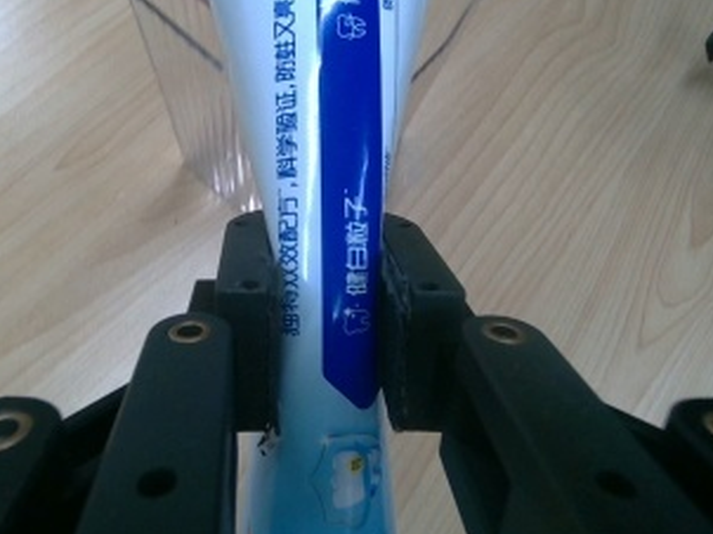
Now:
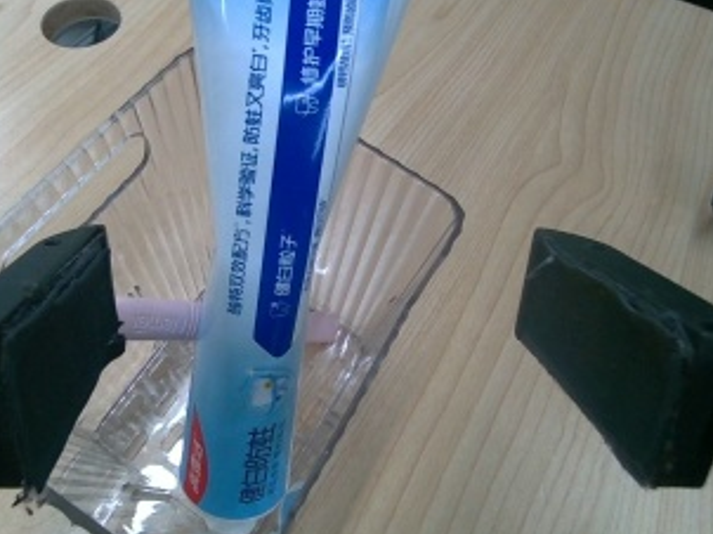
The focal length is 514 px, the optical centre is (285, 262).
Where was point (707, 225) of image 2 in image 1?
[696, 76]
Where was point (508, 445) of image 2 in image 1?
[503, 213]
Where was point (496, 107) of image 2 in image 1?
out of view
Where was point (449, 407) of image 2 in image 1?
[462, 183]
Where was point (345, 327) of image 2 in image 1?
hidden
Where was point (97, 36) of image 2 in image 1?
out of view
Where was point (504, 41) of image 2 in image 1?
out of view
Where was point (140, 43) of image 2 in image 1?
out of view
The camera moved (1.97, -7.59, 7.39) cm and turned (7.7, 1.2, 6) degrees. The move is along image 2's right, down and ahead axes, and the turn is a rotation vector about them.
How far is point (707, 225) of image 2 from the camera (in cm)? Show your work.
In image 1: (696, 76)
Lens distortion: small
Corrected for the turn = (696, 76) rotated by (-7.7, -1.2, -6) degrees = (645, 115)
Parallax in y = 115 - 225 = -110 px
Pixels from centre = 115 - 262 = -147 px
Depth = (focal length * move down - pixels from centre * move ahead) / parallax = (514 * (-7.59) - (-147) * 7.39) / (-110) = (-3901.26 - (-1086.33)) / (-110) = -2814.93 / (-110) = 25.6 cm
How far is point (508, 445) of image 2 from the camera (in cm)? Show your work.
In image 1: (503, 213)
Lens distortion: small
Corrected for the turn = (503, 213) rotated by (-7.7, -1.2, -6) degrees = (486, 261)
Parallax in y = 261 - 445 = -184 px
Pixels from centre = 261 - 262 = -1 px
Depth = (focal length * move down - pixels from centre * move ahead) / parallax = (514 * (-7.59) - (-1) * 7.39) / (-184) = (-3901.26 - (-7.39)) / (-184) = -3893.87 / (-184) = 21.2 cm
